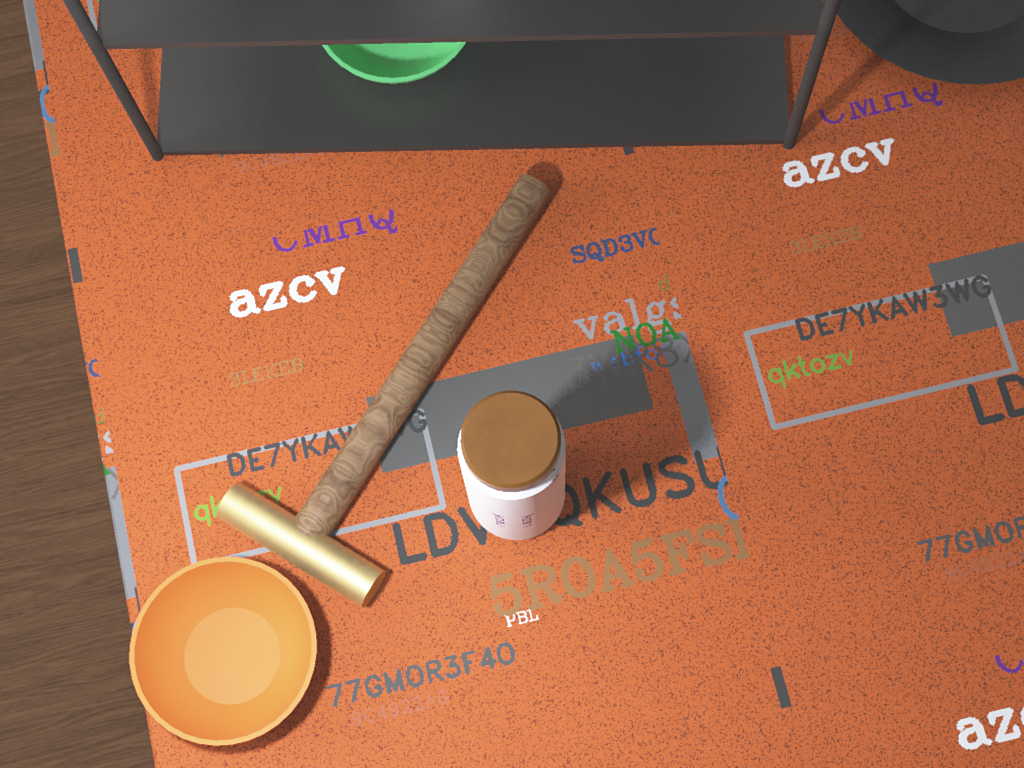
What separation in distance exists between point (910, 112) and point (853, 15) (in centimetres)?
7.8

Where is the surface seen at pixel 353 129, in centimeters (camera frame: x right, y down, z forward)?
(-10.8, -17.4, 113.7)

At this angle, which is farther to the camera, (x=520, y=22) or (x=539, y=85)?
(x=539, y=85)

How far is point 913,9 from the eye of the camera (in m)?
1.15

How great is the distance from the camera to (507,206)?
109.8 cm

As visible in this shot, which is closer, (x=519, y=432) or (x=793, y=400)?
(x=519, y=432)

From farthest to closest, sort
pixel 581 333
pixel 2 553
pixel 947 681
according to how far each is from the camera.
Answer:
pixel 2 553 > pixel 581 333 > pixel 947 681

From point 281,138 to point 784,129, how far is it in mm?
342

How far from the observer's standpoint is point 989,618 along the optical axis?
1.04 metres

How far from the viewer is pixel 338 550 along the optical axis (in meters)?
1.04

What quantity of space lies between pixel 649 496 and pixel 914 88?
341mm

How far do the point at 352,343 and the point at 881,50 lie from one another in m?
0.41

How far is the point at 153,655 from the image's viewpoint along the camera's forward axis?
1.03 m

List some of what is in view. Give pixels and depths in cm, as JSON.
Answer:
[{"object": "bowl", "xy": [223, 651], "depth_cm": 104.0}]

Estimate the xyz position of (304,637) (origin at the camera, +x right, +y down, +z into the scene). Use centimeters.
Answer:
(-12.8, 15.6, 102.3)

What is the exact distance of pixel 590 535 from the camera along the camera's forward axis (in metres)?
1.06

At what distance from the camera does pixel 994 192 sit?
3.664 feet

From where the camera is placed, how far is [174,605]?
3.397ft
